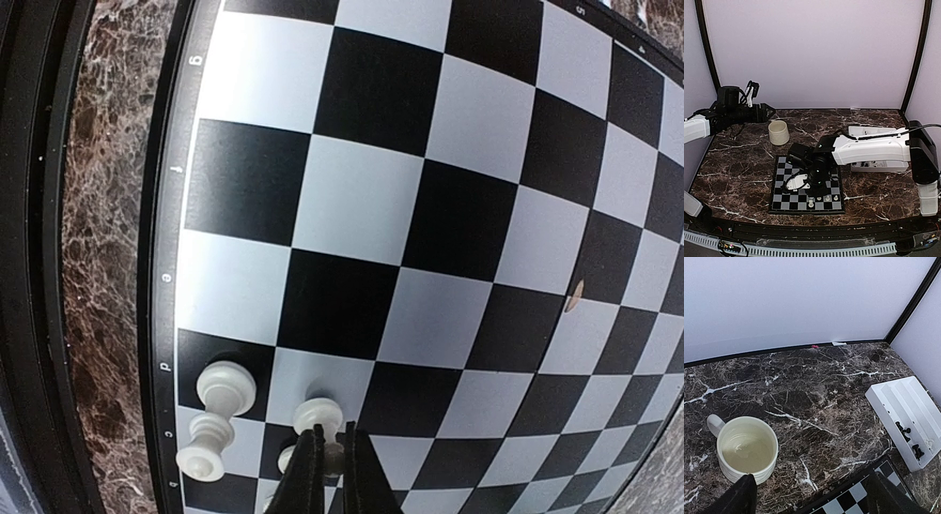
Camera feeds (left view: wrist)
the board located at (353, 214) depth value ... 100 millimetres
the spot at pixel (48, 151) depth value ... 103 millimetres
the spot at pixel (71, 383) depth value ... 129 millimetres
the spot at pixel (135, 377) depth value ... 129 millimetres
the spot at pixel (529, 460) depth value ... 132 millimetres
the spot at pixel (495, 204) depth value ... 101 millimetres
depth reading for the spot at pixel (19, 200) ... 107 millimetres
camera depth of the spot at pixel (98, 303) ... 120 millimetres
